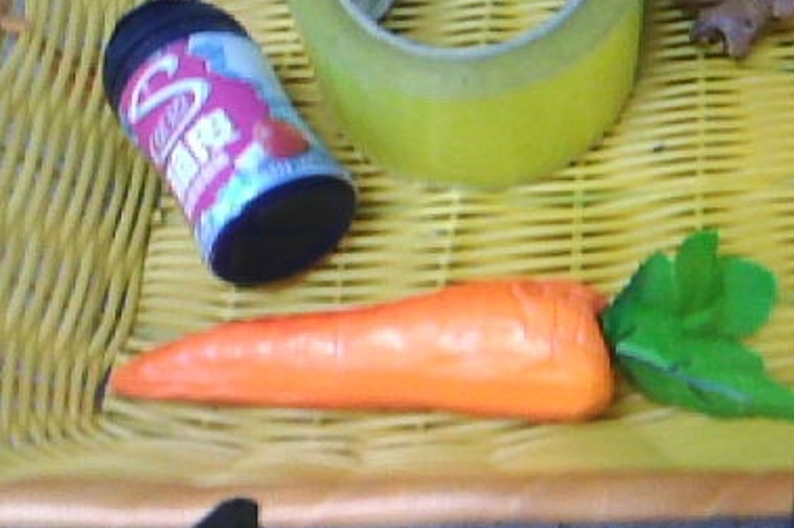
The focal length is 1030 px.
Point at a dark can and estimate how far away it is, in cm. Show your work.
Location: (265, 198)
Edge pixels: (137, 7), (309, 265)
Size in the image = sqrt((309 - 137)**2 + (265 - 7)**2) = 310 px
Physical size ~ 9.1 cm
Depth = focal length * physical size / size in the image = 1030 * 9.1 / 310 = 30.2 cm
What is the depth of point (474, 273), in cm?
32.0
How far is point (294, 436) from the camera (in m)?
0.285
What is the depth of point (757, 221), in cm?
32.4
